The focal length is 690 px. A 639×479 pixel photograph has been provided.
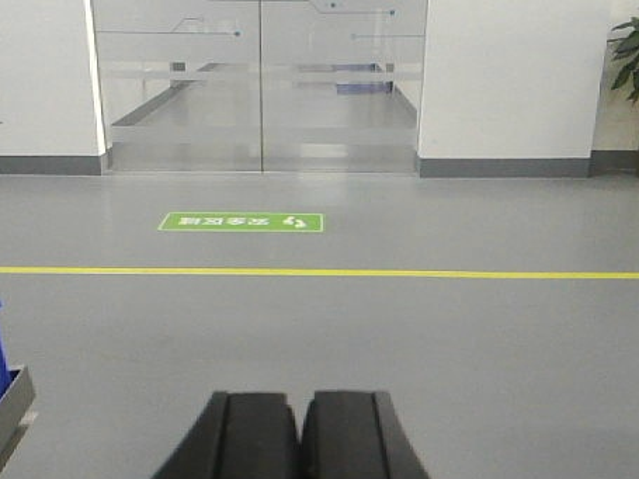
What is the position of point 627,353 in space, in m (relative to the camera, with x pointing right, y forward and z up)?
(0.888, 2.033, -0.329)

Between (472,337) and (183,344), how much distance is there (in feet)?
2.873

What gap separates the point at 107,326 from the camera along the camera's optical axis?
2145 mm

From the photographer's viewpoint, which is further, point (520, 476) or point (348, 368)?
point (348, 368)

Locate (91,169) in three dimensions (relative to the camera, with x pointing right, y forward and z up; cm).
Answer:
(-130.8, 390.4, 40.5)

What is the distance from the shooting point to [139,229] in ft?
9.953

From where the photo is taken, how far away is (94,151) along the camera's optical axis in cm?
386.5

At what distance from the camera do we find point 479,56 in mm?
3748

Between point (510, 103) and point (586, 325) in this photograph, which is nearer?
point (586, 325)

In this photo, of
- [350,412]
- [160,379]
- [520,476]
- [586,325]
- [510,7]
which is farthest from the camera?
[510,7]

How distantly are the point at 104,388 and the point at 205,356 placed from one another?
0.300 meters

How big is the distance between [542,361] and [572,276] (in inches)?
26.53

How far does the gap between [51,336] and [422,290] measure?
4.094ft

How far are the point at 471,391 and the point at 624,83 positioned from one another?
2633 millimetres

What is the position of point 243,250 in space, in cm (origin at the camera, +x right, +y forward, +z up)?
(-30.7, 278.4, -4.6)

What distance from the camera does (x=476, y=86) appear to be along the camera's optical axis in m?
3.796

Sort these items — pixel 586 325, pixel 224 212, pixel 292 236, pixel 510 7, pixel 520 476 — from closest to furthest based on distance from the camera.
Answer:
1. pixel 520 476
2. pixel 586 325
3. pixel 292 236
4. pixel 224 212
5. pixel 510 7

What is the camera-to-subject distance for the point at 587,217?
3.195 m

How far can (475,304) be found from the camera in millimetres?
2336

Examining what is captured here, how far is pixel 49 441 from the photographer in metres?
1.601

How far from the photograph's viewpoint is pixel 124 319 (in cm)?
218.7

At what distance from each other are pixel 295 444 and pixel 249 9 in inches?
149.99

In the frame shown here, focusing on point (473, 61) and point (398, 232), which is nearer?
point (398, 232)
